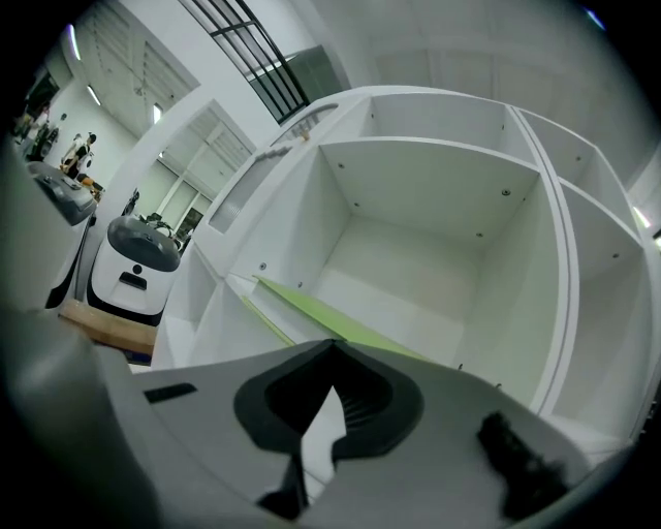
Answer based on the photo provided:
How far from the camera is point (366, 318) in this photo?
34.5 centimetres

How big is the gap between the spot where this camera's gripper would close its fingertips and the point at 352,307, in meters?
0.273

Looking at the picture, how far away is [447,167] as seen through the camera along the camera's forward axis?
0.629ft

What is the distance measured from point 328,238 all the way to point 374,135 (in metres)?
0.389

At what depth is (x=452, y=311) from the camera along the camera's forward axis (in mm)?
275

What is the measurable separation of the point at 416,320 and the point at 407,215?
245 mm

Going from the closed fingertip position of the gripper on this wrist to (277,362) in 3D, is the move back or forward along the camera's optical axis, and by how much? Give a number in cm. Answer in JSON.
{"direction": "back", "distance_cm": 3.7}

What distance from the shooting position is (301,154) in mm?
271

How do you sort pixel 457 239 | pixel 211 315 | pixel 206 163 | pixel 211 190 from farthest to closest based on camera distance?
pixel 211 190 > pixel 206 163 > pixel 457 239 > pixel 211 315

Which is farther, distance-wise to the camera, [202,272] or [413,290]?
[202,272]

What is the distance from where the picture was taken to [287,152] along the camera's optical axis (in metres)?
0.317

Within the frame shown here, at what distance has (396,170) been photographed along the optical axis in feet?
0.840

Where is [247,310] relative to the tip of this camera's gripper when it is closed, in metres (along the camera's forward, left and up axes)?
(0.177, 0.163, -0.044)

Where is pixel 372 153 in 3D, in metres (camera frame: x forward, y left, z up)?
(0.246, -0.074, 0.200)

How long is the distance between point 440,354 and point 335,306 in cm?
26.3

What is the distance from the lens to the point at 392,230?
40.3 centimetres

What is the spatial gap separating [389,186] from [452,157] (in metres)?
0.140

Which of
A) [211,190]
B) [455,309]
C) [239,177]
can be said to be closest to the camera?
[455,309]

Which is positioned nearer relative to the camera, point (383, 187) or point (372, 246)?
point (383, 187)

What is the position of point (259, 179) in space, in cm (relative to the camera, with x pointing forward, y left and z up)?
(32.9, 17.4, 20.0)

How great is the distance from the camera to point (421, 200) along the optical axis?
285 millimetres

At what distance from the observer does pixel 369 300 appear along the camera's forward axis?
36.0 centimetres

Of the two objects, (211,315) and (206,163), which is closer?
(211,315)

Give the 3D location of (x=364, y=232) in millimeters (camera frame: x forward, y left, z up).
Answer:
(437, -92, 84)

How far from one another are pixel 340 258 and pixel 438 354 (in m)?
0.332

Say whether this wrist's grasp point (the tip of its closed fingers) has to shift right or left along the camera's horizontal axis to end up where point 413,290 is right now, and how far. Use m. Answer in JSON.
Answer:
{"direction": "right", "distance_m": 0.192}

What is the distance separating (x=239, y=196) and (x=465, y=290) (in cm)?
57.5
